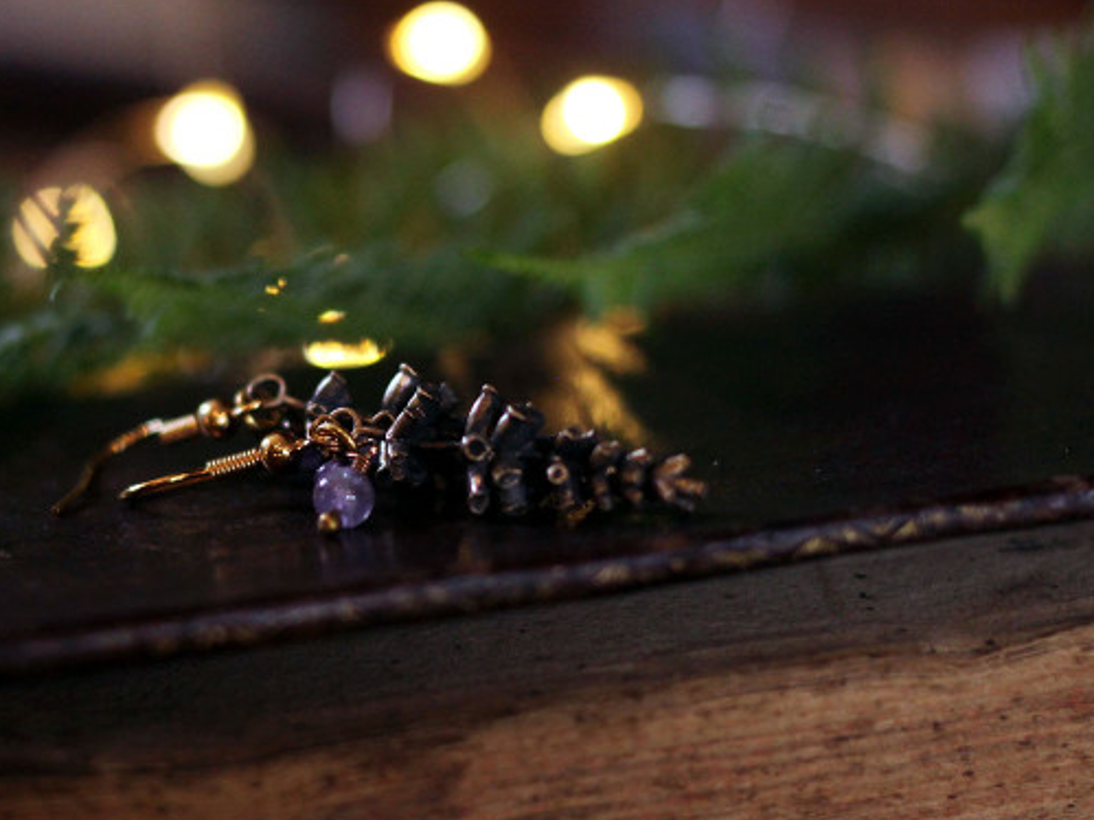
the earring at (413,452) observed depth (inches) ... 7.4
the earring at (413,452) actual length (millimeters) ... 50
